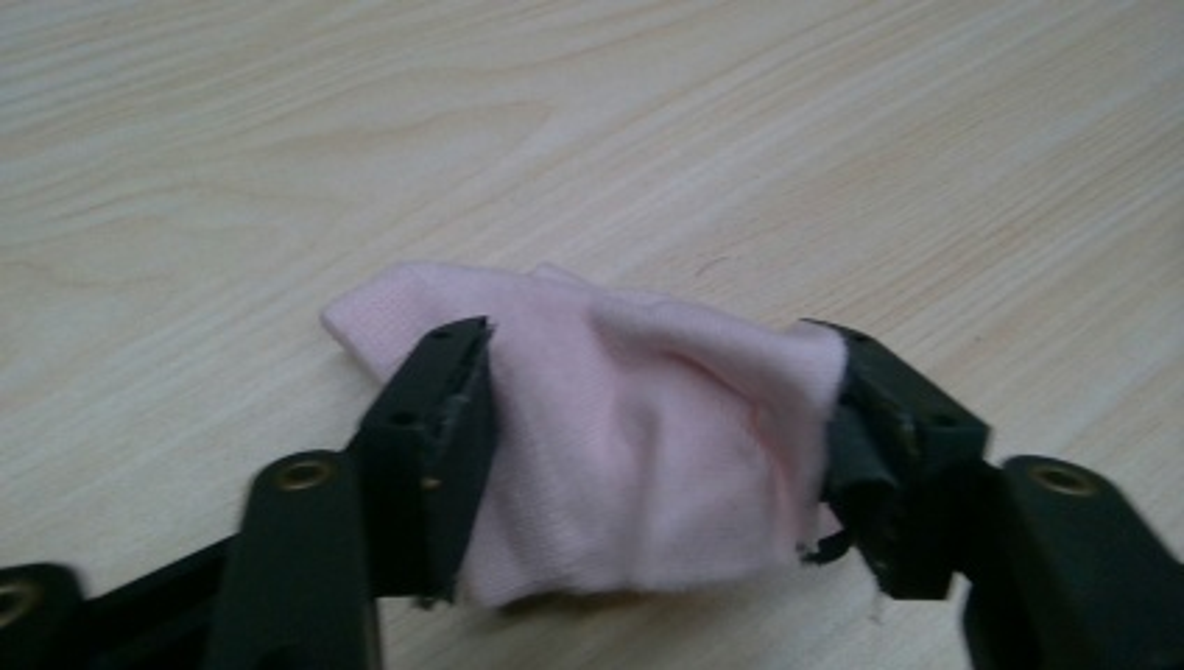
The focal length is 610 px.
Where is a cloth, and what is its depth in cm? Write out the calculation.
Pixel: (663, 400)
Edge pixels: (577, 589), (584, 282)
Apparent span = sqrt((584 - 577)**2 + (589 - 282)**2) = 307 px
Physical span ~ 4.5 cm
Distance from the camera = focal length * physical span / apparent span = 610 * 4.5 / 307 = 8.9 cm
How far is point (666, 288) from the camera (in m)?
0.14
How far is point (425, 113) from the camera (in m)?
0.15
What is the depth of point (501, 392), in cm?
9.0
